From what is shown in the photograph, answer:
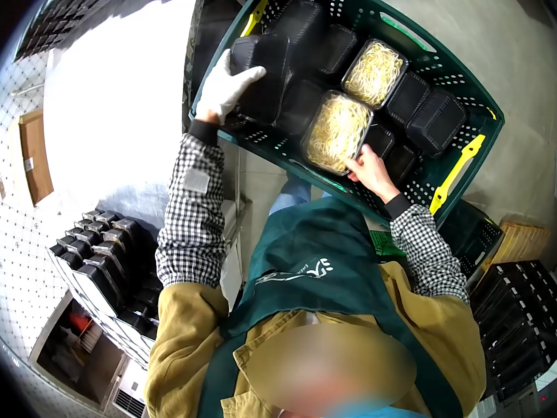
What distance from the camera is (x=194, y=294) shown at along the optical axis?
0.245 metres

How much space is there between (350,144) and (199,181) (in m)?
0.334

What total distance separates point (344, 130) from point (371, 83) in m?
0.160

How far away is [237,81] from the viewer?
28.2 cm

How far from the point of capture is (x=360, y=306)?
0.761 feet

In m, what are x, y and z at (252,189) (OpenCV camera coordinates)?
(-0.184, -0.133, 1.506)

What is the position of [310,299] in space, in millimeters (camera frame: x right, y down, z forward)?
(39, 113, 251)

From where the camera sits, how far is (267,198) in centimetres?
169.5

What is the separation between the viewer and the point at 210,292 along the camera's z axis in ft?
0.869

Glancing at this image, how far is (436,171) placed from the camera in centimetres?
47.5

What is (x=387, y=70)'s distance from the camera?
0.406m

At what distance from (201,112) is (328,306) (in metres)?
0.321

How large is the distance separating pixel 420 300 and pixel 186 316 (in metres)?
0.289

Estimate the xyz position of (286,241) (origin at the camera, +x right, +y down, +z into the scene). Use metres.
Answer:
(0.018, 0.081, 0.527)

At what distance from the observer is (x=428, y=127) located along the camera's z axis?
0.385 m

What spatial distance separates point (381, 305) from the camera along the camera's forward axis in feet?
0.759

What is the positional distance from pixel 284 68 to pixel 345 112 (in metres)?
0.178
